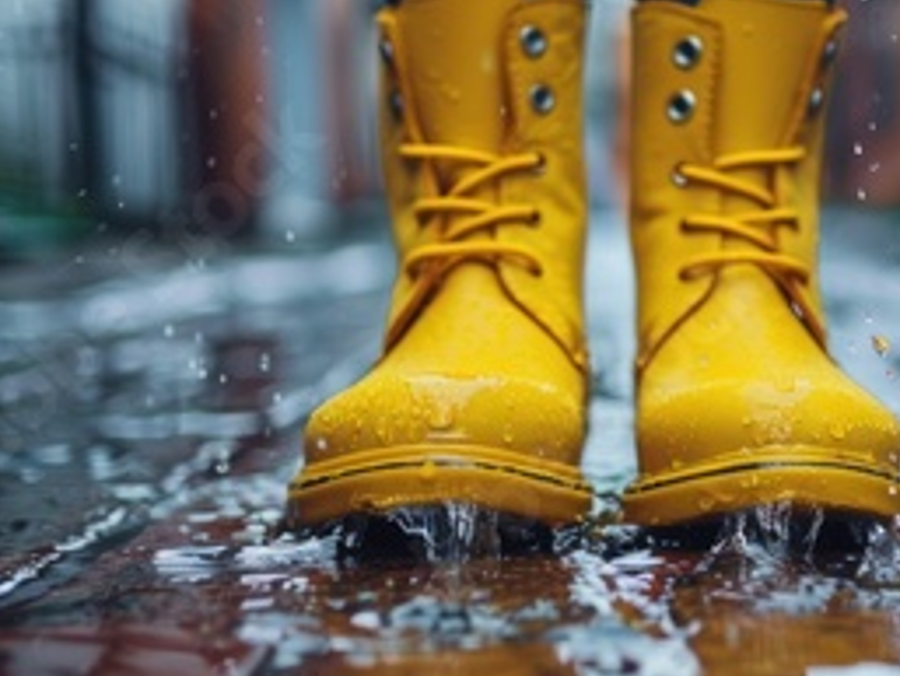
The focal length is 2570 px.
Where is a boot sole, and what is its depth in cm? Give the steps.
Position in the image: (439, 485)
Opposite edges: (288, 488), (590, 488)
Span in the image = 590 - 288 = 302 px
True span ≈ 10.6 cm
Depth = focal length × true span / span in the image = 2570 × 10.6 / 302 = 90.2 cm
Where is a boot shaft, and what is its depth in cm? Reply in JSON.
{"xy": [488, 117], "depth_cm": 100.9}
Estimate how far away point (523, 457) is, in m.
0.923
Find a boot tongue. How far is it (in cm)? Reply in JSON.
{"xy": [457, 61], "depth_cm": 100.0}
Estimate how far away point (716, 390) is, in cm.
93.8
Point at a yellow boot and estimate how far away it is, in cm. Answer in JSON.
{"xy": [471, 271], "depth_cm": 99.6}
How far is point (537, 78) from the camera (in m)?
1.008
